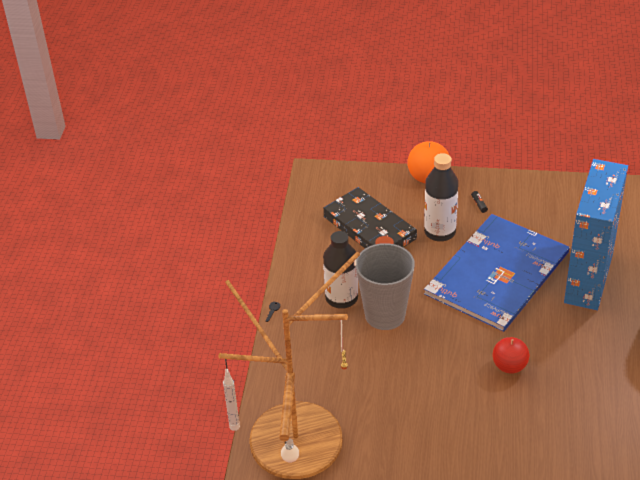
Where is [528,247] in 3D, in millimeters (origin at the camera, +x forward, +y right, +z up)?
(2229, 378, -14)

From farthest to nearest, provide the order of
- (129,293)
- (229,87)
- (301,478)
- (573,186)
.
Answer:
1. (229,87)
2. (129,293)
3. (573,186)
4. (301,478)

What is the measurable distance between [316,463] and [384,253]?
0.341m

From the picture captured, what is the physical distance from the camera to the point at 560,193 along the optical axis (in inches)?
92.60

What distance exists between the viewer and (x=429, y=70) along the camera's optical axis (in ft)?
12.807

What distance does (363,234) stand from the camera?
7.390 ft

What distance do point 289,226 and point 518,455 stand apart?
2.143ft

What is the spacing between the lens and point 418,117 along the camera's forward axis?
12.236ft

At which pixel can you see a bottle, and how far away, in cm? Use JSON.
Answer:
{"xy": [441, 200], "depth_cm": 219.9}

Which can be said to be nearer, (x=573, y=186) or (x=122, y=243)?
(x=573, y=186)

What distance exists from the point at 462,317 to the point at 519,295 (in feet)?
0.357

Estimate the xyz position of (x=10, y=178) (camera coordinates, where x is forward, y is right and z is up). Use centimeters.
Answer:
(359.5, -90.5, 18.0)

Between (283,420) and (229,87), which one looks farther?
(229,87)

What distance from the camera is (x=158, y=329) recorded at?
313.3 centimetres

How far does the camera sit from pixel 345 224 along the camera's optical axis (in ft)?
7.465

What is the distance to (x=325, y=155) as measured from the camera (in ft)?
11.860

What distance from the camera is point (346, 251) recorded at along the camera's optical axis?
81.97 inches

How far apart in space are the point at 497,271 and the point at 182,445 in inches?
40.12

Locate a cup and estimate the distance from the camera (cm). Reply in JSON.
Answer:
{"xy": [385, 296], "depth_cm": 184.3}
